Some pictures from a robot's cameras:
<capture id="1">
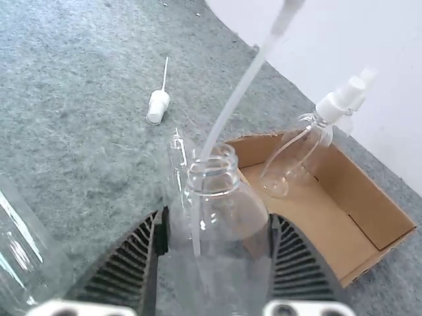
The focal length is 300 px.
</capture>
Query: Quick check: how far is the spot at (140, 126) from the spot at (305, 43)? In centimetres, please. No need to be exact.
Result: 33
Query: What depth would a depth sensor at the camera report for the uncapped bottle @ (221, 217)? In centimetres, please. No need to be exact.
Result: 12
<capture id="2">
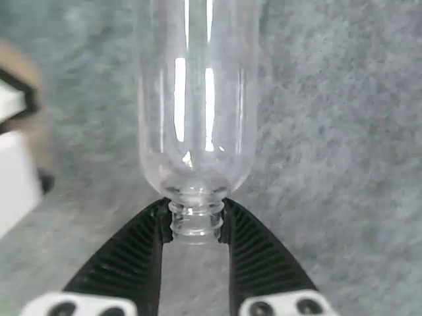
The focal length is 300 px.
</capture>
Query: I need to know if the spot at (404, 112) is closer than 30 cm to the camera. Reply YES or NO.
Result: YES
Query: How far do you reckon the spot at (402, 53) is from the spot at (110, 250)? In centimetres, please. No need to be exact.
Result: 16
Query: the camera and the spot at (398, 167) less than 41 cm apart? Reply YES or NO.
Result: YES
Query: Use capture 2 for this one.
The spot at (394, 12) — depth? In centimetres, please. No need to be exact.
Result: 14
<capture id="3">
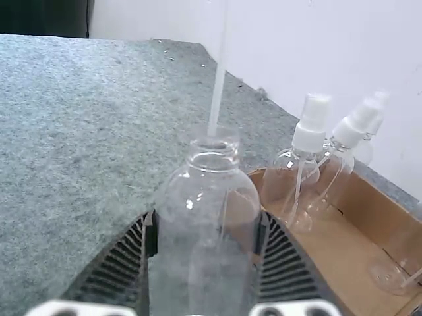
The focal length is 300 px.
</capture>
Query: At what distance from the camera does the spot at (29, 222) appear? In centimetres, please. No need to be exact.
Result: 24
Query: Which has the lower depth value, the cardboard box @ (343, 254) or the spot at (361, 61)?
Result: cardboard box @ (343, 254)
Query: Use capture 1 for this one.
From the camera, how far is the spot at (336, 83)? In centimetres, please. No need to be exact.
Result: 48
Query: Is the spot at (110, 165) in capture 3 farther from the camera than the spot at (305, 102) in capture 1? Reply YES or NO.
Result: NO
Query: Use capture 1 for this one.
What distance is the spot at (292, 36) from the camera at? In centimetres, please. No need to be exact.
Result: 52
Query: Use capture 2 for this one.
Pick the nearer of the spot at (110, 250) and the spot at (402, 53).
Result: spot at (110, 250)
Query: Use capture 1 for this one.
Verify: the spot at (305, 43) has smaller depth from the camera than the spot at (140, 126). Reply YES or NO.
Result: NO
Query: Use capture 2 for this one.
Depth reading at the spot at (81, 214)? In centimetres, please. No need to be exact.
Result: 20
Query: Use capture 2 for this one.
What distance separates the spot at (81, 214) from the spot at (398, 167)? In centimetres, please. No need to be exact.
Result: 20
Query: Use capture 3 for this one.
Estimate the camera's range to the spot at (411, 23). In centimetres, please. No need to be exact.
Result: 40
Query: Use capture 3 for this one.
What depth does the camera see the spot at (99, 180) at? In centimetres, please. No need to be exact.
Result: 30
